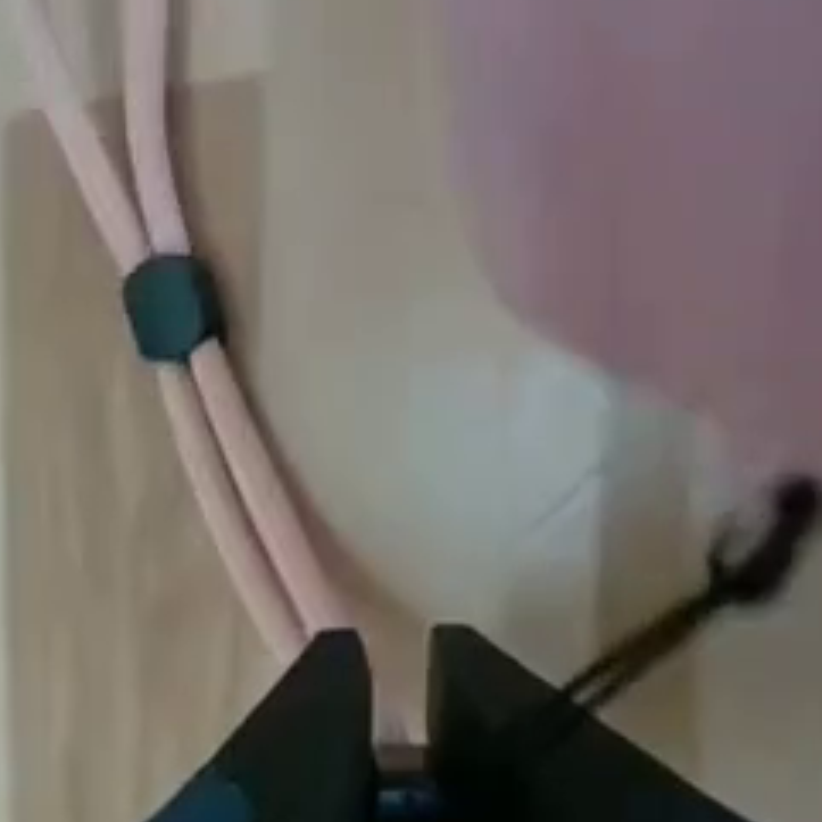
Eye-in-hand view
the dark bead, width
1.2 centimetres.
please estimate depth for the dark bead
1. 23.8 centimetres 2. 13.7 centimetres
2.
